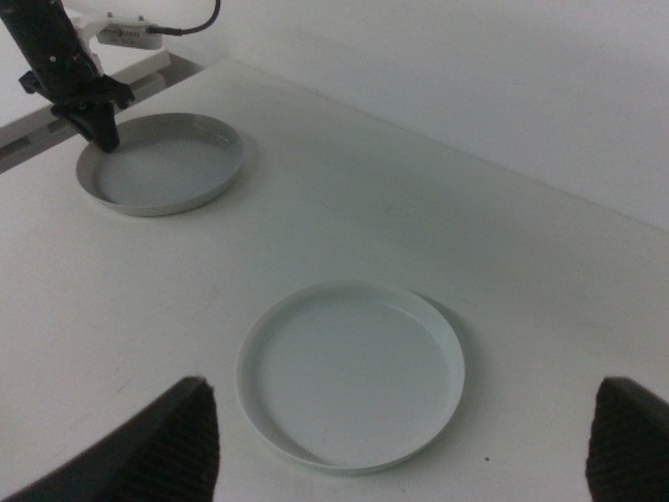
Does the grey-blue bowl located at (163, 165) lie beyond 1000 mm of the camera?
Answer:
no
How far apart, point to point, are the spot at pixel (563, 363) and the grey-blue bowl located at (163, 165), in millimetres?
Answer:
~496 mm
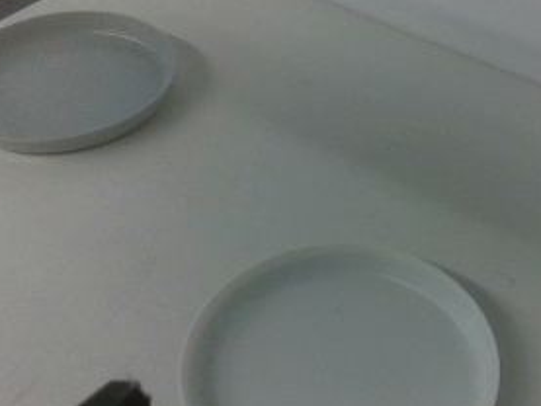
Does the white bowl located at (342, 371) lie beyond 310 mm of the camera?
Answer:
yes
How far apart, point to point, are the spot at pixel (356, 231) and the spot at pixel (77, 289), in millimetres?
Answer:
~191 mm
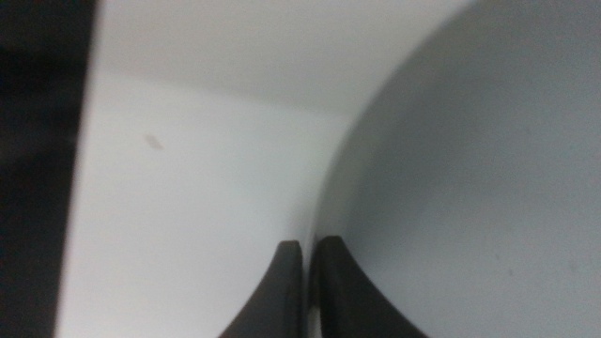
Does the spot at pixel (241, 194) lie beyond 200 mm of the camera?
Answer:
no
How far apart, point to point, are the spot at pixel (58, 27) and the bowl located at (470, 188), in millimetres?
Answer:
~123 mm
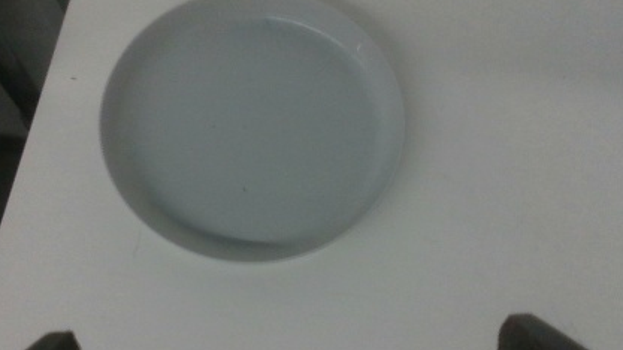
Does the grey-blue bowl located at (253, 123) lie beyond 300 mm of the camera?
Answer:
yes
How far apart, point to point, are the spot at pixel (82, 18) and the grey-blue bowl located at (253, 123), in millimetres?
Answer:
~140 mm
